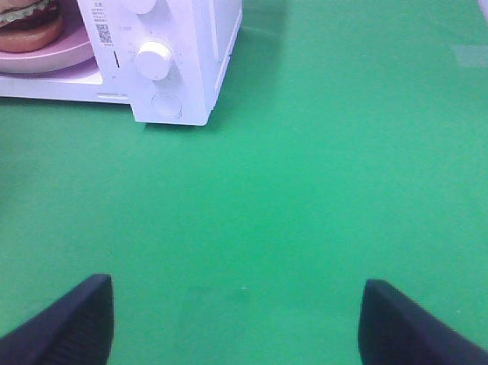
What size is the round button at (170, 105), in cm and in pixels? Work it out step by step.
Actual span ≈ 3.4 cm
Opposite edges: (152, 105), (181, 105)
Span in pixels = 181 − 152 = 29 px
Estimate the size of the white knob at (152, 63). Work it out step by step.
Actual span ≈ 3.8 cm
Opposite edges: (146, 77), (162, 44)
Span in pixels = √((162 − 146)² + (77 − 44)²) = 37 px
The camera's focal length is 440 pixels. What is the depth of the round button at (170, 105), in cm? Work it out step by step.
Distance = focal length × actual span ÷ span in pixels = 440 × 3.4 ÷ 29 = 51.6 cm
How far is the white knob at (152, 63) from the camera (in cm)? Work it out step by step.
Distance = focal length × actual span ÷ span in pixels = 440 × 3.8 ÷ 37 = 45.2 cm
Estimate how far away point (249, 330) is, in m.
0.371
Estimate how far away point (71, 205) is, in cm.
47.1
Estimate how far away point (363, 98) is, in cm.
56.6
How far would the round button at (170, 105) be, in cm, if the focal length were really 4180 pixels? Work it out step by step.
Distance = focal length × actual span ÷ span in pixels = 4180 × 3.4 ÷ 29 = 490.1 cm
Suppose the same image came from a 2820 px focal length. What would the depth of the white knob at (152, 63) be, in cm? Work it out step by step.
Distance = focal length × actual span ÷ span in pixels = 2820 × 3.8 ÷ 37 = 289.6 cm
